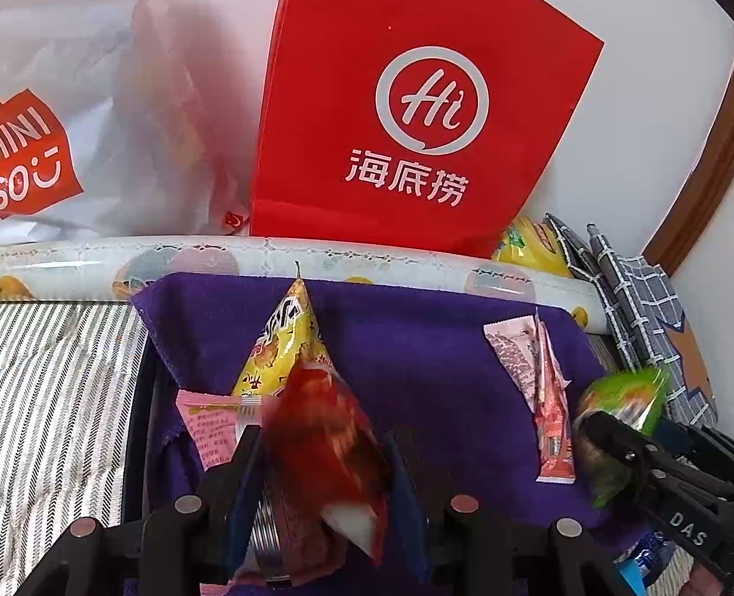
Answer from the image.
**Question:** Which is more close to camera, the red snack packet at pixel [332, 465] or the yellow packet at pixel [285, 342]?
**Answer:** The red snack packet.

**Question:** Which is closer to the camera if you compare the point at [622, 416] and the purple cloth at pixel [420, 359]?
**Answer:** The point at [622, 416].

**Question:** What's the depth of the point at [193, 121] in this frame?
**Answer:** 21.7 centimeters.

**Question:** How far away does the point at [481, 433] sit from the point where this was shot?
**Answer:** 20.9 centimeters.

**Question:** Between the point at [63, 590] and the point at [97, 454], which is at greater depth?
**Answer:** The point at [97, 454].

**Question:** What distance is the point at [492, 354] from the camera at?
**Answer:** 26.5 centimeters.

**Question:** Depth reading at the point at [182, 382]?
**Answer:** 15.4 centimeters.

